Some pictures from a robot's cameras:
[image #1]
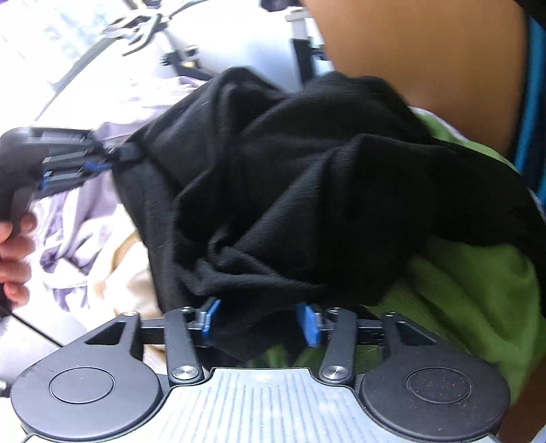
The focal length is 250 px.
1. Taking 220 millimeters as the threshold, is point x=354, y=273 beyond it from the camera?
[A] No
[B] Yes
[A] No
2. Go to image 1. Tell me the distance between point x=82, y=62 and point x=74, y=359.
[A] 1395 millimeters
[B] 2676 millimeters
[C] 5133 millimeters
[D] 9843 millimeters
[A] 1395 millimeters
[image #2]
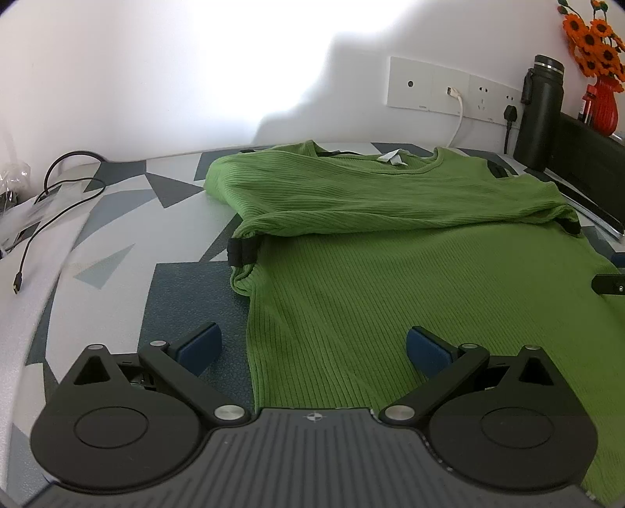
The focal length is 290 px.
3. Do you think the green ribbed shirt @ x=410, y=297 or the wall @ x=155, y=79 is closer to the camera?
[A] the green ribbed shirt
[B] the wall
[A] the green ribbed shirt
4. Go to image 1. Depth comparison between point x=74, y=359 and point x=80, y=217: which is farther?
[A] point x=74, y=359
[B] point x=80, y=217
[B] point x=80, y=217
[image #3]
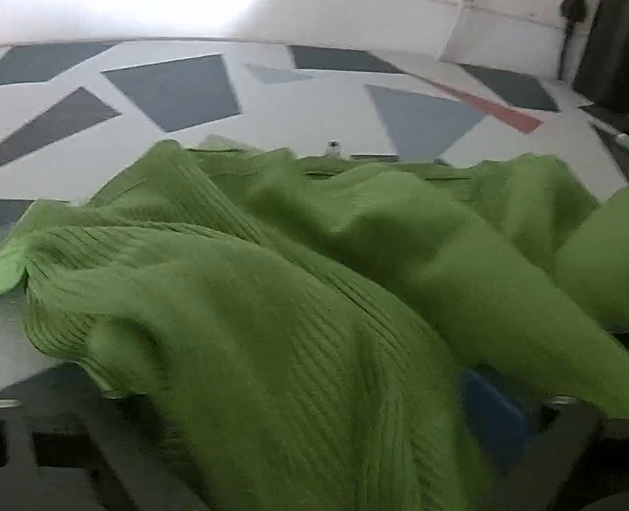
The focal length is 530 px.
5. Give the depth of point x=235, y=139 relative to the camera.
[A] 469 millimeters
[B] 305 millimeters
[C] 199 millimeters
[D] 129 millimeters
[B] 305 millimeters
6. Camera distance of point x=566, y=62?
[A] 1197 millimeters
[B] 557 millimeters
[B] 557 millimeters
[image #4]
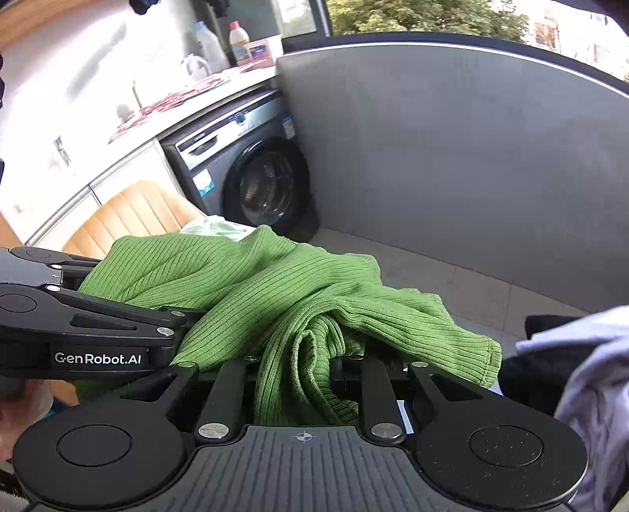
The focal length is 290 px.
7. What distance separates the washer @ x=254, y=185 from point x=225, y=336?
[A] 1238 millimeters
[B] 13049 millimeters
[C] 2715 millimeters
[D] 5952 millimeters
[A] 1238 millimeters
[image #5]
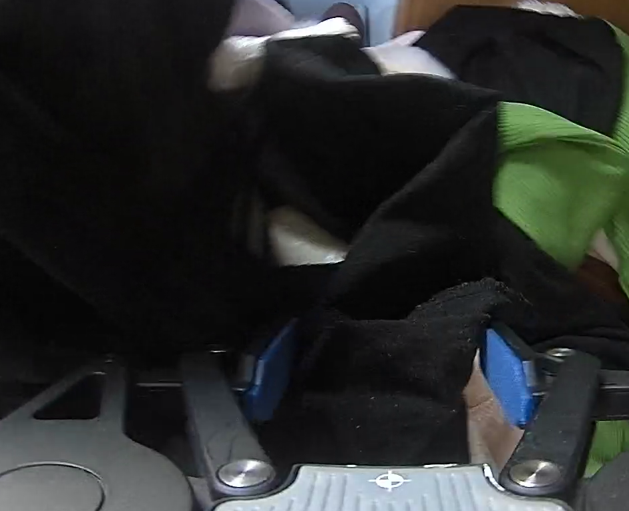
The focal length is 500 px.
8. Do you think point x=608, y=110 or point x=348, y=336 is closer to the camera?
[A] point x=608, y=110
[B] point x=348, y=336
[B] point x=348, y=336
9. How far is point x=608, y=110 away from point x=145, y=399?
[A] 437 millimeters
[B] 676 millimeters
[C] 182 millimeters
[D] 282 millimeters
[D] 282 millimeters
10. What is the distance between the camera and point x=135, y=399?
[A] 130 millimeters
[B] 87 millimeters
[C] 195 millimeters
[B] 87 millimeters
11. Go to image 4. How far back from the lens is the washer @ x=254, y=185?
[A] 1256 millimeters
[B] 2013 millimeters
[A] 1256 millimeters
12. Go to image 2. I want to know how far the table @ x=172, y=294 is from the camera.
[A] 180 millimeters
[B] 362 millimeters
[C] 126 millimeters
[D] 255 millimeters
[A] 180 millimeters
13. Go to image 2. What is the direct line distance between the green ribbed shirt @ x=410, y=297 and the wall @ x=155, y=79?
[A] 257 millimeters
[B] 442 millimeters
[B] 442 millimeters
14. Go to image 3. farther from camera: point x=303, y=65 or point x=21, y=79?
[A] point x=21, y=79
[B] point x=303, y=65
[B] point x=303, y=65
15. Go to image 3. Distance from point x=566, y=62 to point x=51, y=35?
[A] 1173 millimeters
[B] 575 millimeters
[B] 575 millimeters
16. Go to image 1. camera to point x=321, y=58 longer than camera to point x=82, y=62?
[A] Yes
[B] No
[B] No
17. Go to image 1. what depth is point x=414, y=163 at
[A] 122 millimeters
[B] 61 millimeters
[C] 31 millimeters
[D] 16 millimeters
[A] 122 millimeters
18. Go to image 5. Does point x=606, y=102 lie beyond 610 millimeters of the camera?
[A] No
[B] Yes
[A] No
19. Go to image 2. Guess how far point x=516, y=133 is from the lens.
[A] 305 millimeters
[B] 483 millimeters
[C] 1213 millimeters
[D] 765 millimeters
[B] 483 millimeters
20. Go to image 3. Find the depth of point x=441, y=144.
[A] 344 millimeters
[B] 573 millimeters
[A] 344 millimeters
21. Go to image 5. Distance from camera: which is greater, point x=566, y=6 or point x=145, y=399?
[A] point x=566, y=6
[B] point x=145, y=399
[A] point x=566, y=6
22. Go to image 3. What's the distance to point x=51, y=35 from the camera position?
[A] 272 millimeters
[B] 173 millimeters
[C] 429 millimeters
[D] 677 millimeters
[C] 429 millimeters
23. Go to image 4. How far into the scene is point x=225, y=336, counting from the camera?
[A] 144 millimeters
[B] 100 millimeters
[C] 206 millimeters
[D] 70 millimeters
[B] 100 millimeters
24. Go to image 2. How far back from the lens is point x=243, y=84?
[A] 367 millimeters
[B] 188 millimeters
[A] 367 millimeters
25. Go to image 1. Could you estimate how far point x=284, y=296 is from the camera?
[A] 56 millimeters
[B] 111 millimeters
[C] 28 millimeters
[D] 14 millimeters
[B] 111 millimeters
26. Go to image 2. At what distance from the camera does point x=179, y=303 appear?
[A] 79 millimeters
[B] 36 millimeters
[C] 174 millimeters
[C] 174 millimeters
